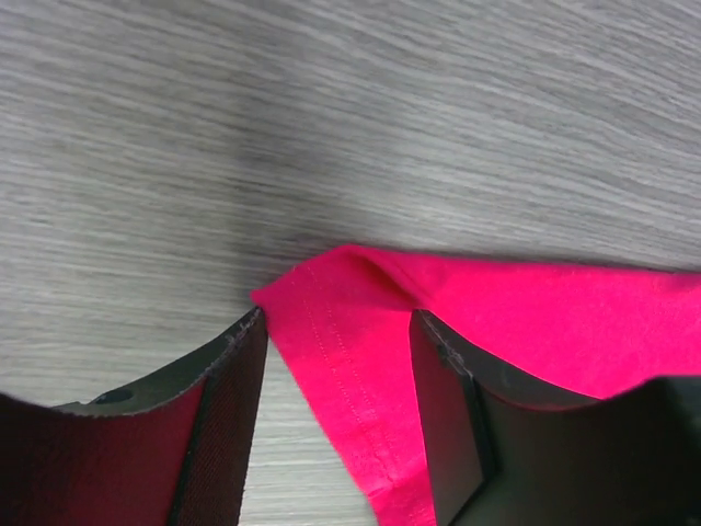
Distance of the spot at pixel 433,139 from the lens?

0.144 metres

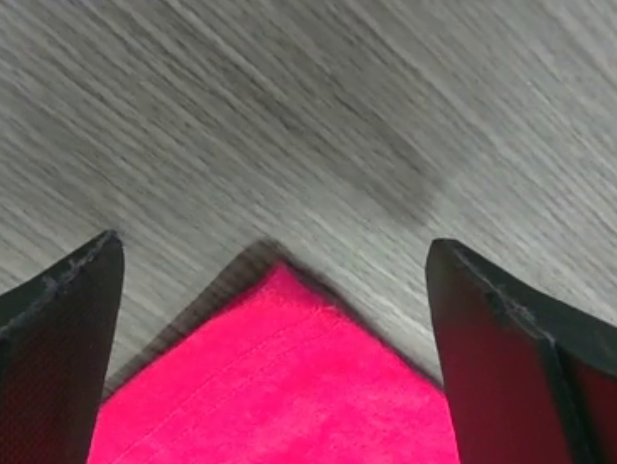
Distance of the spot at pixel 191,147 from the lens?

0.147 metres

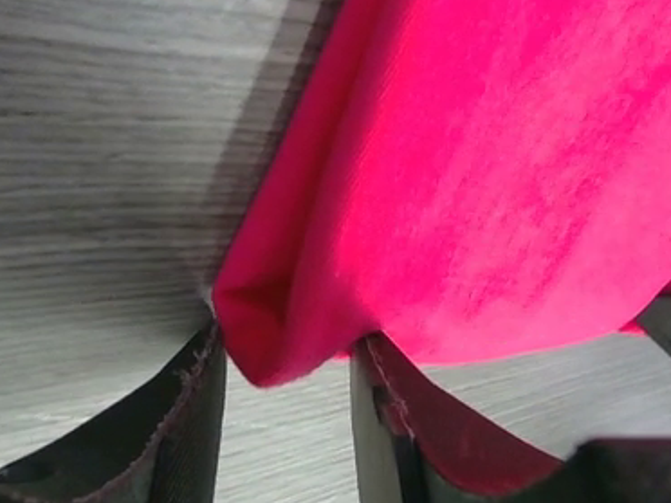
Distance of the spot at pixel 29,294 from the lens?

0.115 metres

